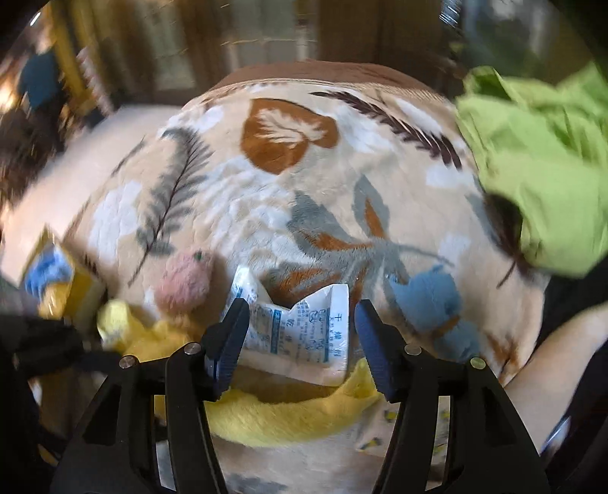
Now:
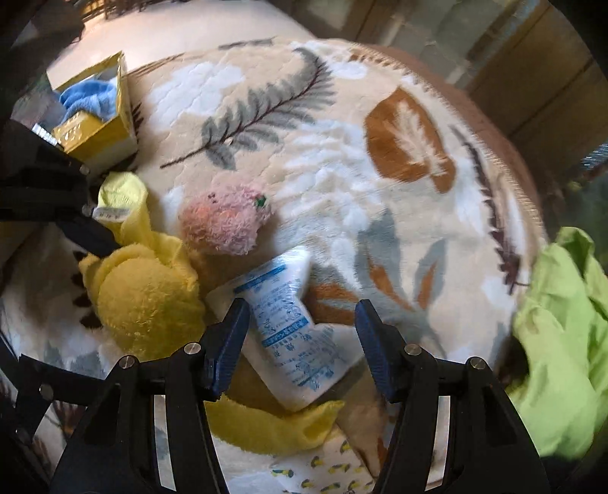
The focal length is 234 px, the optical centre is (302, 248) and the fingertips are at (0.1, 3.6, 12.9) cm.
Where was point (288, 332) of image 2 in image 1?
[276, 330]
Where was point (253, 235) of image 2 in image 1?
[203, 278]
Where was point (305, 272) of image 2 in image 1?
[255, 280]
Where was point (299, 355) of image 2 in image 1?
[300, 339]
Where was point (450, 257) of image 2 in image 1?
[378, 185]
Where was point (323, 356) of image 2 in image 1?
[318, 325]
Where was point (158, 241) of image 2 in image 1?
[153, 332]
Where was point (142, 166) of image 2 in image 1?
[116, 294]
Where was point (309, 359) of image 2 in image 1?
[310, 336]
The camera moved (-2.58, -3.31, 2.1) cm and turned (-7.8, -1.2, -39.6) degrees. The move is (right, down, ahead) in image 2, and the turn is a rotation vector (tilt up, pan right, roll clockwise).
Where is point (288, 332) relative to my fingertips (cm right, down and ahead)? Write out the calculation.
In image 1: (276, 330)
Lens distortion: small
Corrected for the turn = (276, 330) rotated by (7.8, 1.2, 39.6) degrees = (247, 266)
Parallax in y = 266 - 332 = -66 px
Pixels from centre = 266 - 248 = 18 px
Depth = (focal length * move down - pixels from centre * move ahead) / parallax = (234 * (-3.31) - 18 * 2.1) / (-66) = (-774.54 - 37.8) / (-66) = -812.34 / (-66) = 12.3 cm
Right of the camera: about -0.8 cm
Down from the camera: about 4.6 cm
Offset = (right, down, depth) - fingertips = (-0.8, 4.6, 12.3) - (0.1, 3.6, 12.9) = (-0.9, 1.0, -0.6) cm
If I closed now, would that point be between the fingertips? yes
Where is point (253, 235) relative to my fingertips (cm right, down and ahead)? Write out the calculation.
In image 1: (203, 278)
Lens distortion: small
Corrected for the turn = (203, 278) rotated by (7.8, 1.2, 39.6) degrees = (221, 180)
Parallax in y = 180 - 235 = -55 px
Pixels from centre = 180 - 248 = -68 px
Depth = (focal length * move down - pixels from centre * move ahead) / parallax = (234 * (-3.31) - (-68) * 2.1) / (-55) = (-774.54 - (-142.8)) / (-55) = -631.74 / (-55) = 11.5 cm
Right of the camera = (x - centre x) * depth / focal length = (253 - 302) * 11.5 / 234 = -2.4 cm
Down from the camera = (y - centre y) * depth / focal length = (235 - 248) * 11.5 / 234 = -0.6 cm
Offset = (right, down, depth) - fingertips = (-2.4, -0.6, 11.5) - (0.1, 3.6, 12.9) = (-2.5, -4.2, -1.4) cm
If I closed now, would that point be between the fingertips? no
